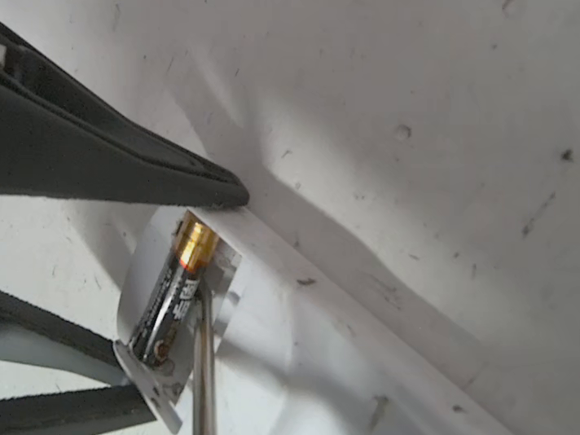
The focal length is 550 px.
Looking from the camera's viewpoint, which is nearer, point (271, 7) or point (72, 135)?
point (72, 135)

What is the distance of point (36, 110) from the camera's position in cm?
9.3

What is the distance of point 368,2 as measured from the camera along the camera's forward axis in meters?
0.119

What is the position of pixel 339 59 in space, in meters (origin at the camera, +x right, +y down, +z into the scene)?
(0.010, -0.033, 0.123)

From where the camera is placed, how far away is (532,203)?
103mm

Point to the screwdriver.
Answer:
(204, 403)

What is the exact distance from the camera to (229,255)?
139 millimetres

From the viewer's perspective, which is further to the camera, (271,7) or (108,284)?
(108,284)

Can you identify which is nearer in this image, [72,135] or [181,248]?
[72,135]

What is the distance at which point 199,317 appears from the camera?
0.140 meters

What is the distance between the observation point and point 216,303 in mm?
142

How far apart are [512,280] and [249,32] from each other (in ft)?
0.261

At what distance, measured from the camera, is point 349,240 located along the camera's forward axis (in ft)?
0.403

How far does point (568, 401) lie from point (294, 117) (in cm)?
7.3

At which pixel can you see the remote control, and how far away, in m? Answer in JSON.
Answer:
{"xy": [167, 309], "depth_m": 0.145}

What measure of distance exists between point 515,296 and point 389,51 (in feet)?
0.163

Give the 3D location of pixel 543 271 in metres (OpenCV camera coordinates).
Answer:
(0.042, 0.008, 0.102)

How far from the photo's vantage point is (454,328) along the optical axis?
4.36 inches

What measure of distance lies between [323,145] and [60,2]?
5.07 inches
